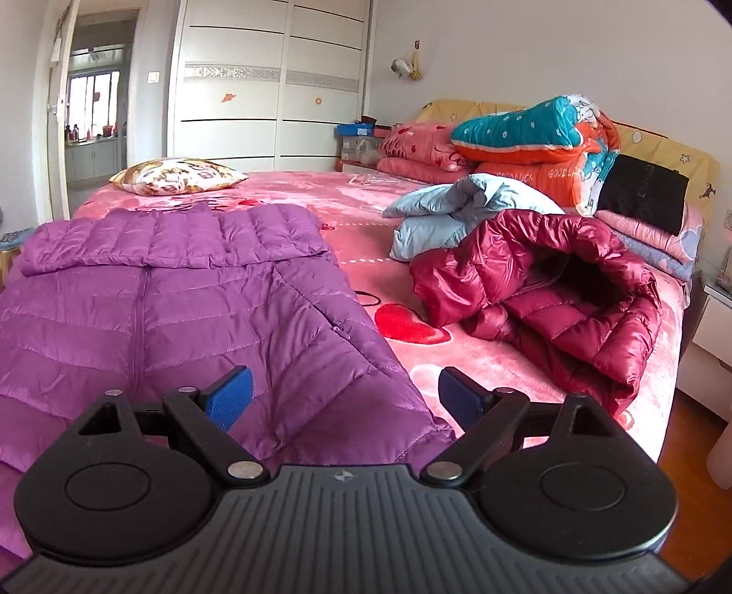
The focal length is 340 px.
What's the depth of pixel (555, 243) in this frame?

~30.8 cm.

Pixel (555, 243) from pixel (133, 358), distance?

~41.3 cm.

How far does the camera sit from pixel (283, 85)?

~205.9 cm.

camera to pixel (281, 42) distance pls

~187.0 cm.

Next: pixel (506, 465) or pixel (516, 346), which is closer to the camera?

Pixel (506, 465).

